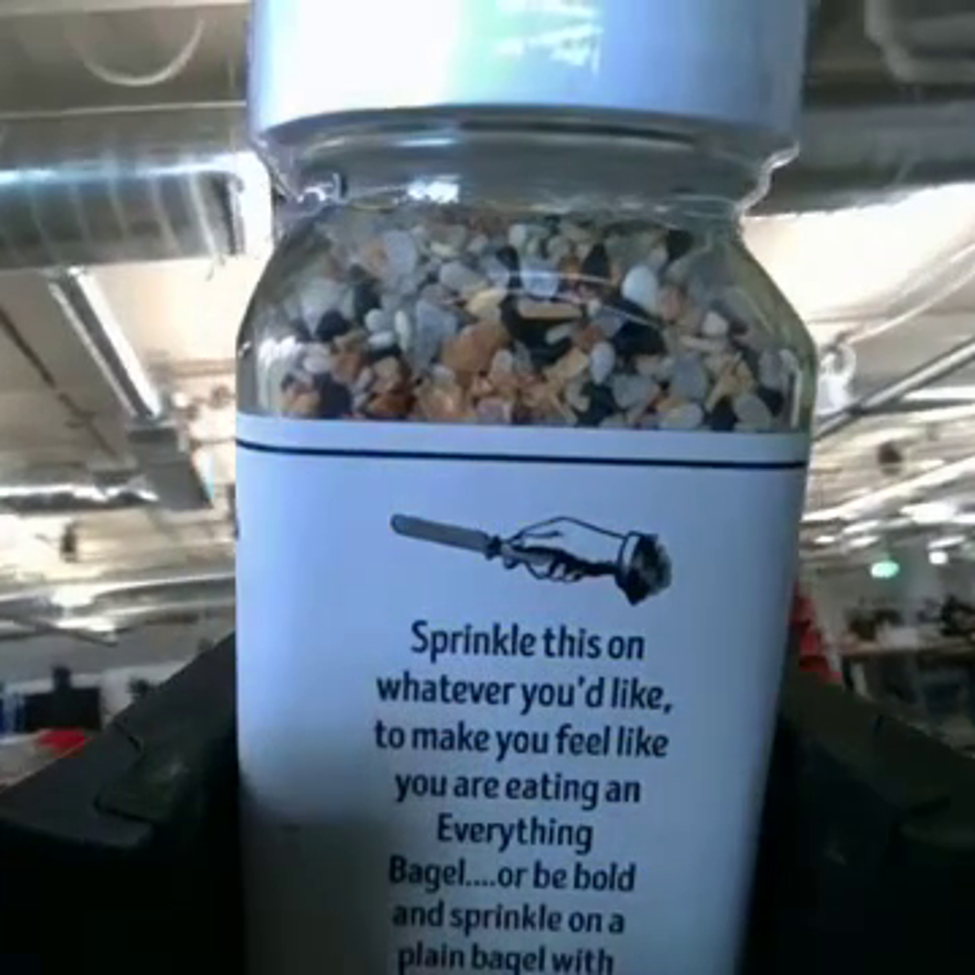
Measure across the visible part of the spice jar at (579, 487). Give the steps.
Physical span ≈ 3.9 cm
Edges: (239, 487), (803, 487)
Apparent span = 803 - 239 = 564 px
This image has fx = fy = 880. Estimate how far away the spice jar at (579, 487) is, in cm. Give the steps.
Depth = focal length × physical span / apparent span = 880 × 3.9 / 564 = 6.1 cm
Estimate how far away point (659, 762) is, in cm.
6.1
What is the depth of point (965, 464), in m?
4.47
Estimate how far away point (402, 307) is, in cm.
5.9
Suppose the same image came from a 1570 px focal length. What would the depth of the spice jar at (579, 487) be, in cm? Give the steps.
Depth = focal length × physical span / apparent span = 1570 × 3.9 / 564 = 10.9 cm
